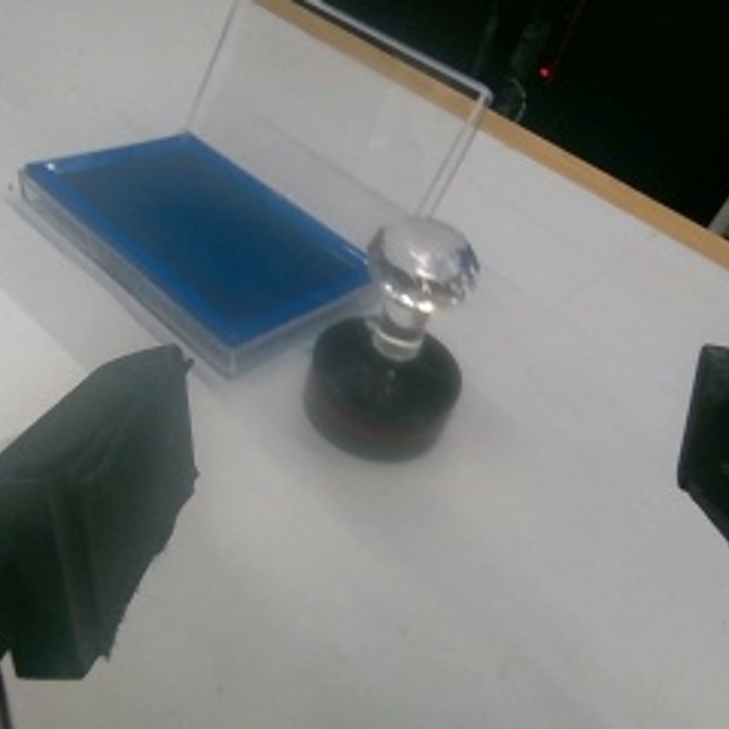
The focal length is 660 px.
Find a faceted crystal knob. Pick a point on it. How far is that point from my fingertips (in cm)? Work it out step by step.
Where the fingertips would meet: at (436, 402), depth ≈ 11.2 cm
Faceted crystal knob: at (423, 262), depth ≈ 19.1 cm
Ahead = object depth - fingertip depth = 19.1 - 11.2 = 7.9 cm
Right of the fingertips ≈ 0.2 cm
Down from the fingertips ≈ -3.6 cm
Total distance = √(ahead² + right² + down²) = √(7.9² + 0.2² + (-3.6)²) = 8.7 cm
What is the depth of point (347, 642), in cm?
17.5
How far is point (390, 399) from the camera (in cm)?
21.3
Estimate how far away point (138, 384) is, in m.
0.082
